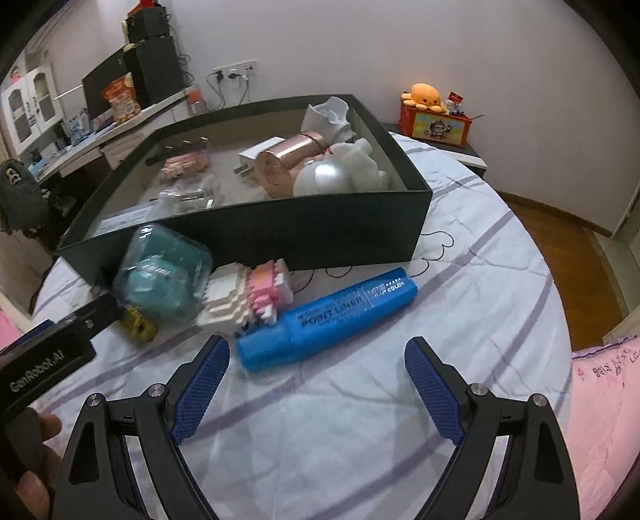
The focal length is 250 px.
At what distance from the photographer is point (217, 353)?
0.324ft

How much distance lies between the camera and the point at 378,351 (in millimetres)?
122

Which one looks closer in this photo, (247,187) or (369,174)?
(369,174)

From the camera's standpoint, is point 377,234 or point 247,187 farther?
point 247,187

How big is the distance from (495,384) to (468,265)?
0.276 ft

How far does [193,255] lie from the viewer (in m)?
0.119

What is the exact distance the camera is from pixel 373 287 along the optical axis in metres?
0.131

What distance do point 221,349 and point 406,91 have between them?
4.506 feet

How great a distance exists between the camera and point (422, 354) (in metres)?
0.093

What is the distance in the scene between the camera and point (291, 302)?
0.130 meters

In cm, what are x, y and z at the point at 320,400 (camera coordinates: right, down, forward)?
(0.3, 6.1, 10.9)

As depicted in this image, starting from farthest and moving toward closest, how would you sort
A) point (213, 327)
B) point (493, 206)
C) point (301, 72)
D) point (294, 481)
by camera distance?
point (301, 72)
point (493, 206)
point (213, 327)
point (294, 481)

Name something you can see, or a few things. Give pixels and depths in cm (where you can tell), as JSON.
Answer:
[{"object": "rose-gold cylinder", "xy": [288, 160], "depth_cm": 16.9}, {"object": "dark green open box", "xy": [320, 228], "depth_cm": 12.9}, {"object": "blue marker-shaped case", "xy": [328, 320], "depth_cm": 12.1}, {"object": "pink cloth", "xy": [608, 420]}]

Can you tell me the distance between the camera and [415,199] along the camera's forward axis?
0.379 feet

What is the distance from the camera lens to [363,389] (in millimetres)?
110

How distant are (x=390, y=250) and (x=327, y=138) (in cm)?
15.9

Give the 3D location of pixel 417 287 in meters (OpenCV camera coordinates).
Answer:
(0.058, 0.007, 0.131)

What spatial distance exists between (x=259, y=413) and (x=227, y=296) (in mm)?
62
